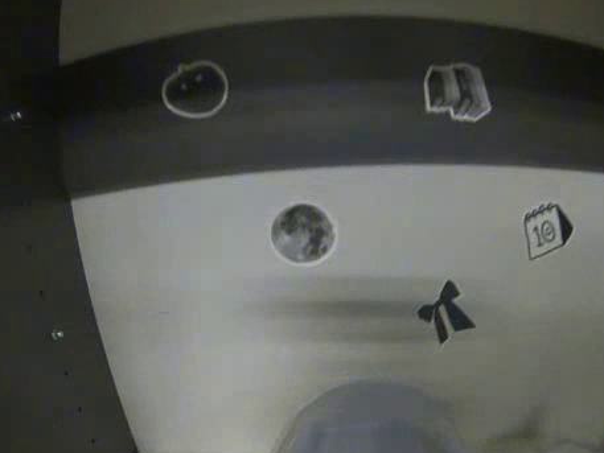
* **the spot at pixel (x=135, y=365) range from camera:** 11.5 in
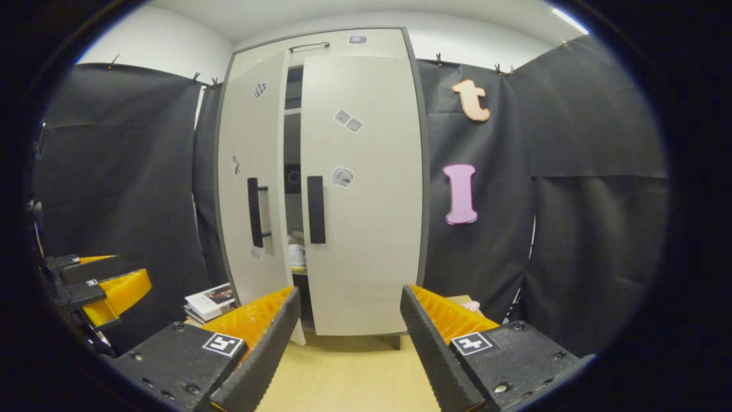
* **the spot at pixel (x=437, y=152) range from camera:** 38.4 in
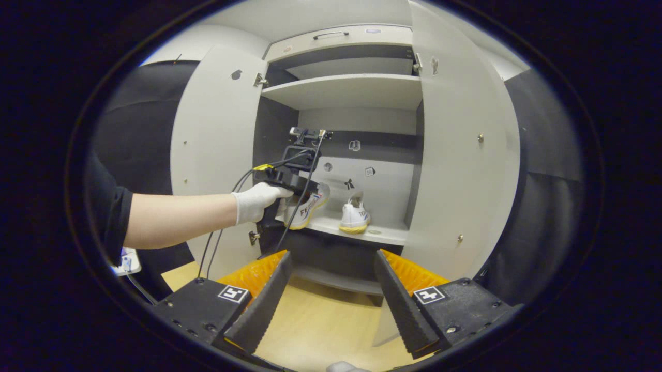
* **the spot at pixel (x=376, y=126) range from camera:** 22.2 in
